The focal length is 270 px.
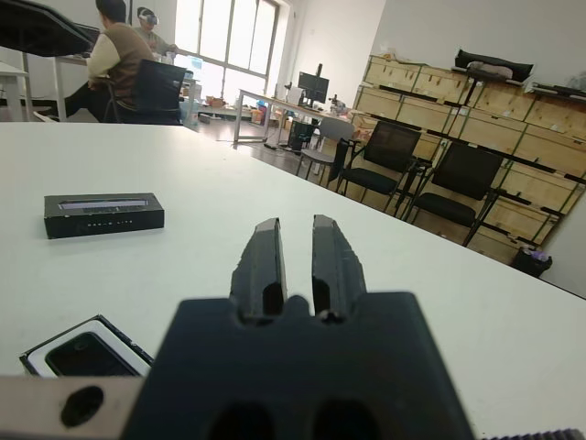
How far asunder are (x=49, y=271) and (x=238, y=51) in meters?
5.526

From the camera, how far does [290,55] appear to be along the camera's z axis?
4549mm

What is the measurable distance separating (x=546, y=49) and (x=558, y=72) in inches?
9.42

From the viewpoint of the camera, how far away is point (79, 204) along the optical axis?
1.015 ft

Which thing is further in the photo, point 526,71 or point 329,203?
point 526,71

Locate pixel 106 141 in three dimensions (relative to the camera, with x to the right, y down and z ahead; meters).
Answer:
(-0.432, -0.206, 0.595)

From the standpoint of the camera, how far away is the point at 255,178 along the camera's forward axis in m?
0.626

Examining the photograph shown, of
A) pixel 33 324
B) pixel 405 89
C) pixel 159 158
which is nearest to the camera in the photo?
pixel 33 324

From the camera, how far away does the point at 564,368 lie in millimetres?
305

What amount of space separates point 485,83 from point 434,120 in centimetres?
52.4

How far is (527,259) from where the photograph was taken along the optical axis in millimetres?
2265

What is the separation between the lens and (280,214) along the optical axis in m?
0.483

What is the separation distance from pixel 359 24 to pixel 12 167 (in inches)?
180.21

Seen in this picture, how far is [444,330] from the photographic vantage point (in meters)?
0.314

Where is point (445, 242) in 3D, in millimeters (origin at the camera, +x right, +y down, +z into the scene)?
(293, 15, 558)

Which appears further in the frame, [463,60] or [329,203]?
[463,60]

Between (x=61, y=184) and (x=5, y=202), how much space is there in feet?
0.262

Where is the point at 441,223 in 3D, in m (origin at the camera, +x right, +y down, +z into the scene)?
(1.319, -0.113, 2.576)

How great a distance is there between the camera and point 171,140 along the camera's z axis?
0.730 meters

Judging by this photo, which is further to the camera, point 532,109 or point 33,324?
point 532,109

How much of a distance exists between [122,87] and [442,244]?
2.346 metres

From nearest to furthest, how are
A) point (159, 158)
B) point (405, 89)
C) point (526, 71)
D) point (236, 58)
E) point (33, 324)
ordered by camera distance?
1. point (33, 324)
2. point (159, 158)
3. point (526, 71)
4. point (405, 89)
5. point (236, 58)

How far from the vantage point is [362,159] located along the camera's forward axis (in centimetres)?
290.9
